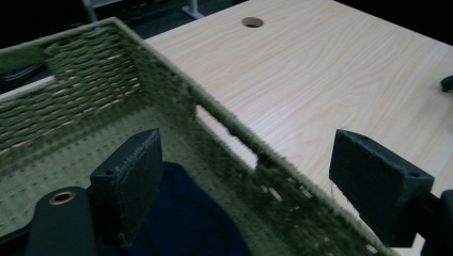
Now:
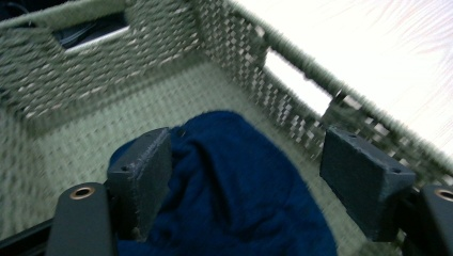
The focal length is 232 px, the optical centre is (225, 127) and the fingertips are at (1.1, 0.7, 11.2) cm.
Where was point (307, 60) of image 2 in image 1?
[228, 117]
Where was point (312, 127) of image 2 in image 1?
[248, 181]
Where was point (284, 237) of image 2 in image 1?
out of view
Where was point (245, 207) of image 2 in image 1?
out of view
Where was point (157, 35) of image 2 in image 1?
[90, 83]
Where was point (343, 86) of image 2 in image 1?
[264, 147]
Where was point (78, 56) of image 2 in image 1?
out of view
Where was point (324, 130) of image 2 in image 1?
[258, 185]
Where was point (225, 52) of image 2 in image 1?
[163, 99]
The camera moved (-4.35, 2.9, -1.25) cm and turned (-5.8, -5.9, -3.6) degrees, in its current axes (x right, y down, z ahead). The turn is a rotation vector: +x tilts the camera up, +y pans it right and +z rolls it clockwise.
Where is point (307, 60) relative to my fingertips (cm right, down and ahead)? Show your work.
Same point in image 1: (228, 117)
Lens distortion: small
Corrected for the turn = (228, 117) rotated by (5.8, 5.9, 3.6) degrees = (254, 94)
Shift in x = 254 - 307 = -53 px
Pixels from centre = 254 - 225 = 29 px
Depth = (focal length × move right - pixels from centre × move ahead) / shift = (232 × (-4.35) - 29 × (-1.25)) / (-53) = (-1009.2 - (-36.25)) / (-53) = -972.95 / (-53) = 18.4 cm
Right of the camera = (x - centre x) × depth / focal length = (307 - 225) × 18.4 / 232 = 6.5 cm
Down from the camera = (y - centre y) × depth / focal length = (60 - 127) × 18.4 / 232 = -5.3 cm
Offset = (right, down, depth) - fingertips = (6.5, -5.3, 18.4) - (1.1, 0.7, 11.2) = (5.4, -6.0, 7.2) cm
Would closing now pinch that exact spot? no
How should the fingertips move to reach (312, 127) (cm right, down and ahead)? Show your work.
Same point in image 1: (248, 181)
Lens distortion: small
Corrected for the turn = (248, 181) rotated by (5.8, 5.9, 3.6) degrees = (269, 159)
Shift in x = 269 - 312 = -43 px
Pixels from centre = 269 - 225 = 44 px
Depth = (focal length × move right - pixels from centre × move ahead) / shift = (232 × (-4.35) - 44 × (-1.25)) / (-43) = (-1009.2 - (-55)) / (-43) = -954.2 / (-43) = 22.2 cm
Right of the camera = (x - centre x) × depth / focal length = (312 - 225) × 22.2 / 232 = 8.3 cm
Down from the camera = (y - centre y) × depth / focal length = (127 - 127) × 22.2 / 232 = 0.0 cm
Offset = (right, down, depth) - fingertips = (8.3, 0.0, 22.2) - (1.1, 0.7, 11.2) = (7.2, -0.7, 11.0) cm
Would closing now pinch that exact spot? no
